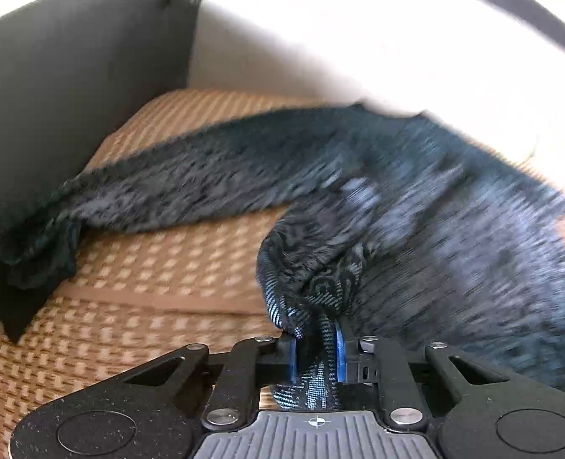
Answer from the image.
Could you estimate how much farther pixel 244,315 is from the camera than pixel 145,378? ~14.8 centimetres
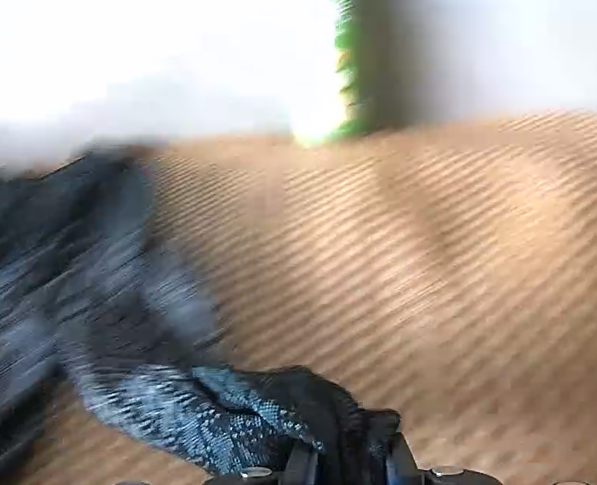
Could you estimate how much farther pixel 326,4 is from the camera than pixel 6,268? ~11.0 centimetres
